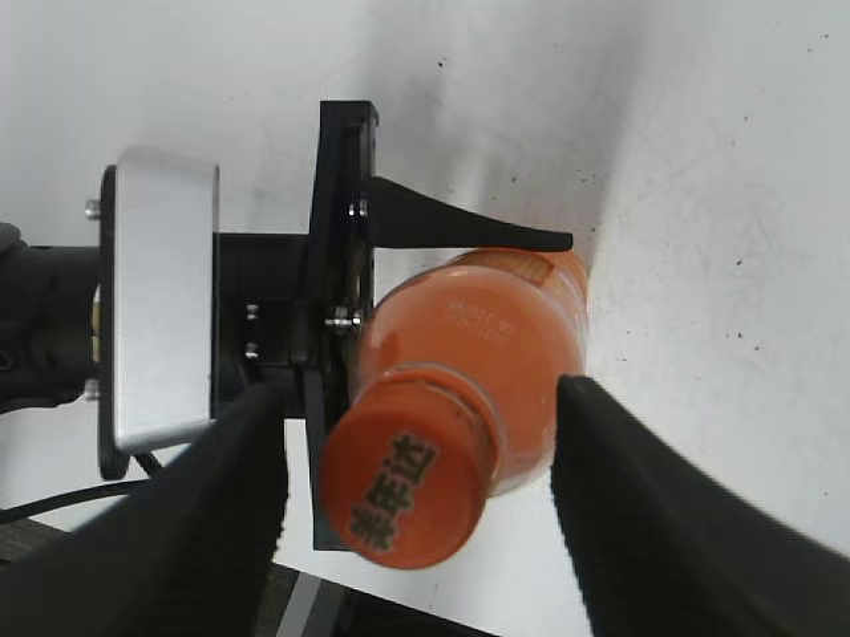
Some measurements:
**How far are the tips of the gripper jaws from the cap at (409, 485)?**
0.7 inches.

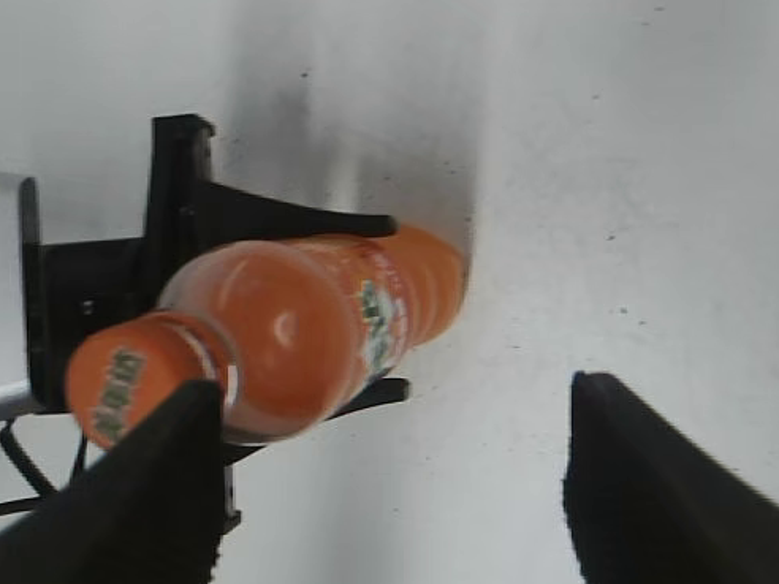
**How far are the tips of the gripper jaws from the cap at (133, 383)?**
2.8 inches.

